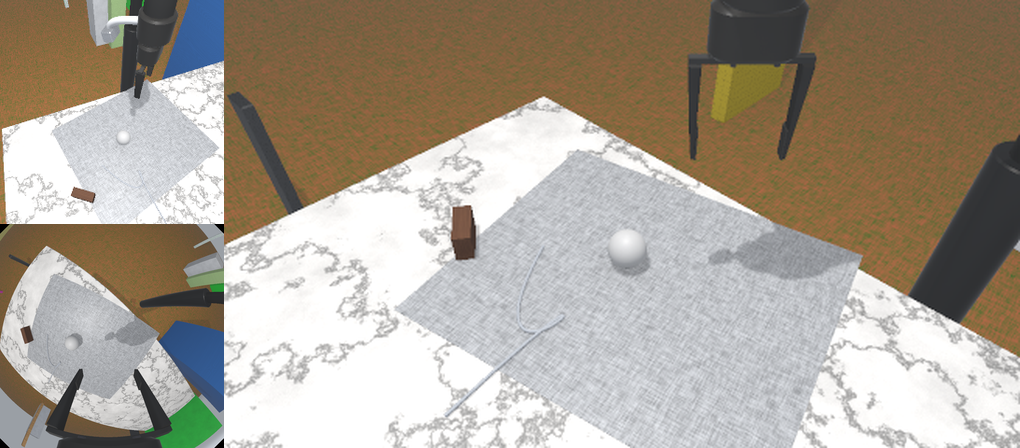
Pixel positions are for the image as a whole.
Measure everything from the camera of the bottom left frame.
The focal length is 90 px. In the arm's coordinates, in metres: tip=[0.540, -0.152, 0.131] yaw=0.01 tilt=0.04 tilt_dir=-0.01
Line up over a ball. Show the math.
Ball: pixel (72, 343)
Spot straight below the gripper: (106, 341)
Error right in the image: about -0.090 m
Error up in the image: about 0.010 m, ignoring height (the point only appears below the landing spot because of the viewpoint)
Image right, in the arm's axes = (cos(yaw), sin(yaw)) = (cos(0.01), sin(0.01)) = (1.000, 0.010)
Image up, in the arm's axes = (-sin(yaw), cos(yaw)) = (-0.010, 1.000)
Move = error right * image right + error up * image up = -0.090 * (1.000, 0.010) + 0.010 * (-0.010, 1.000) = (-0.090, 0.009) m
Goal = tip + move = (0.540, -0.152) + (-0.090, 0.009) = (0.450, -0.143) m
Length of the move = sqrt((-0.090)^2 + 0.009^2) = 0.090 m
Lined up to begin with (within 0.02 m)? 0.090 >= 0.02, so no
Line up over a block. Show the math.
Block: pixel (27, 334)
Spot straight below the gripper: (106, 341)
Error right in the image: about -0.270 m
Error up in the image: about 0.031 m
Image right, in the arm's axes = (cos(yaw), sin(yaw)) = (cos(0.01), sin(0.01)) = (1.000, 0.010)
Image up, in the arm's axes = (-sin(yaw), cos(yaw)) = (-0.010, 1.000)
Move = error right * image right + error up * image up = -0.270 * (1.000, 0.010) + 0.031 * (-0.010, 1.000) = (-0.270, 0.028) m
Goal = tip + move = (0.540, -0.152) + (-0.270, 0.028) = (0.270, -0.124) m
Length of the move = sqrt((-0.270)^2 + 0.028^2) = 0.271 m
Lined up to begin with (within 0.02 m)? 0.271 >= 0.02, so no
